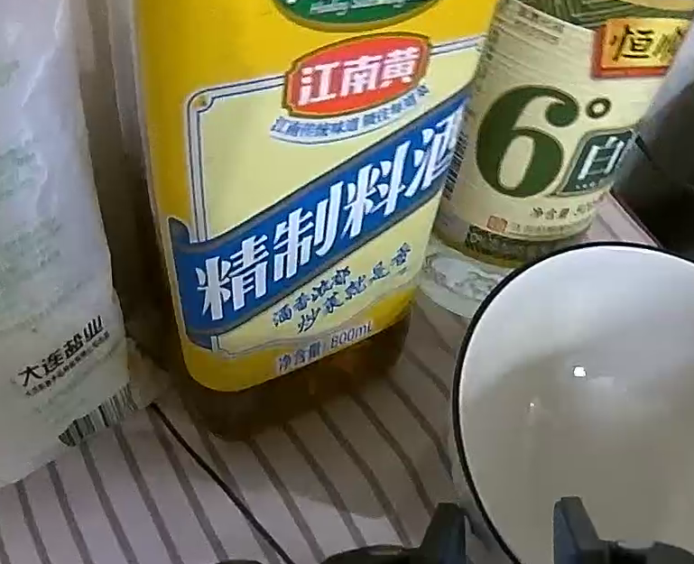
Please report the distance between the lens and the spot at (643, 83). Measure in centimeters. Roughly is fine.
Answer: 16 cm
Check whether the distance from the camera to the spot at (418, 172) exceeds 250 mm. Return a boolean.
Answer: False
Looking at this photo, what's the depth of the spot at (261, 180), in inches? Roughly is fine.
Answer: 5 in
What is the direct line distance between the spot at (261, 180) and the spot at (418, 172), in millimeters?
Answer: 40 mm
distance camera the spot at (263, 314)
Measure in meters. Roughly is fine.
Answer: 0.16 m
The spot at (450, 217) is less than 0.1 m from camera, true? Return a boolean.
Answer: False
